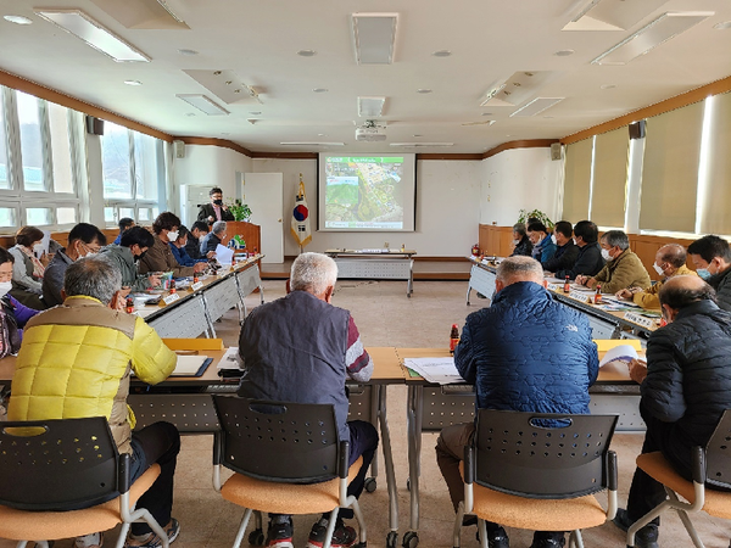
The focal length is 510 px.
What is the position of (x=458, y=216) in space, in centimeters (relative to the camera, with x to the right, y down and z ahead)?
(245, -152, 1347)

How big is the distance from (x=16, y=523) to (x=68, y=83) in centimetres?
594

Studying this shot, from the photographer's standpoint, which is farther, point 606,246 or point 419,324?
point 419,324

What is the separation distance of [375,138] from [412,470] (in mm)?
6638

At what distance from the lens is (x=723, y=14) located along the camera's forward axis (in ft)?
12.5

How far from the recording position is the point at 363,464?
2.09 metres

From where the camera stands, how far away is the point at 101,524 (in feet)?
5.32

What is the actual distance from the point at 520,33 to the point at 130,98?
203 inches

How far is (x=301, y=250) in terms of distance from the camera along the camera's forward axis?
44.1 ft

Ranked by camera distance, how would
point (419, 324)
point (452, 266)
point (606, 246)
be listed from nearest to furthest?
point (606, 246) → point (419, 324) → point (452, 266)

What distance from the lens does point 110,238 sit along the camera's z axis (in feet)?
25.8

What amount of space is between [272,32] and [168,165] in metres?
6.88

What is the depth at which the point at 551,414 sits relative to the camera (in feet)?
5.20

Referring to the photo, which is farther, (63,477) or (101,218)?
(101,218)

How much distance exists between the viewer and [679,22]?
3906 millimetres

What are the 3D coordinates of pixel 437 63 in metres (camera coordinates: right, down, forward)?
(0.73, -2.10, 5.13)

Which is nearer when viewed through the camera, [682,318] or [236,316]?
[682,318]

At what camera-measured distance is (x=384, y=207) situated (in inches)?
512

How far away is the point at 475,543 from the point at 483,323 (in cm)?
105

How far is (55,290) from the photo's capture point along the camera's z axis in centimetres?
358

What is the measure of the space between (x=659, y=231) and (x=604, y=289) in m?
3.13

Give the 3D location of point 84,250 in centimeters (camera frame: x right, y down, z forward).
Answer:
(-209, -18, 382)

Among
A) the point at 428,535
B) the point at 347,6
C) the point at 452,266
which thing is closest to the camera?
the point at 428,535
